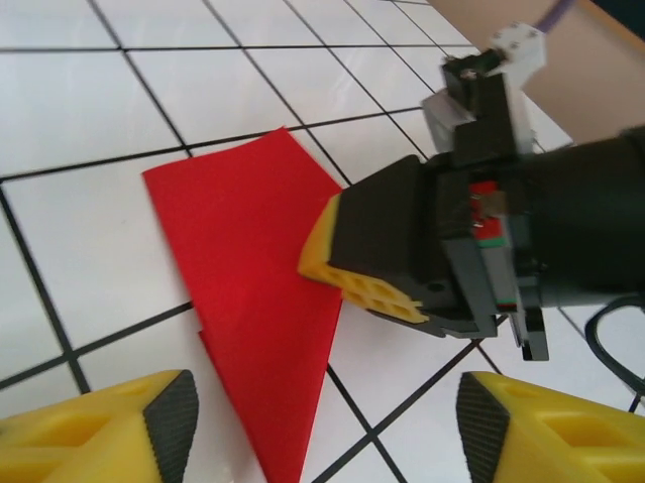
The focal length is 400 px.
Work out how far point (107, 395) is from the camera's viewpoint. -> roughly 7.6 cm
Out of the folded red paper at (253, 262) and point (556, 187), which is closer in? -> point (556, 187)
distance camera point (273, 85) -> roughly 33.2 cm
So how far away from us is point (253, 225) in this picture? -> roughly 23.7 cm
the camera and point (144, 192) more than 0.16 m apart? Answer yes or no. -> yes
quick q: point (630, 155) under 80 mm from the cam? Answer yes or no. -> no
